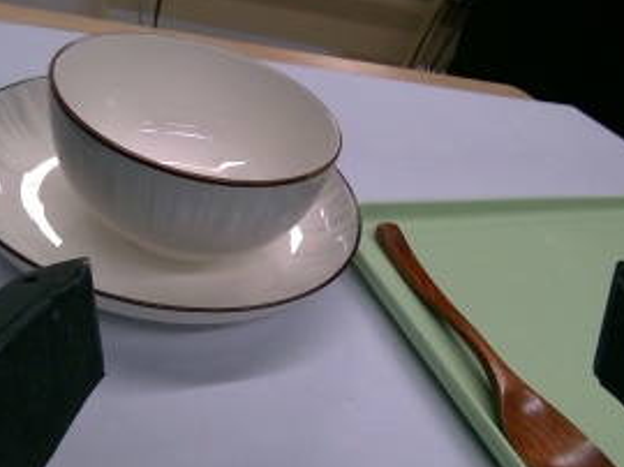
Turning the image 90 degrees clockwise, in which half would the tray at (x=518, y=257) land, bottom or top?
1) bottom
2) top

1)

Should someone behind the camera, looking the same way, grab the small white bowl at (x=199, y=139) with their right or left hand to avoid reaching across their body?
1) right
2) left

2)

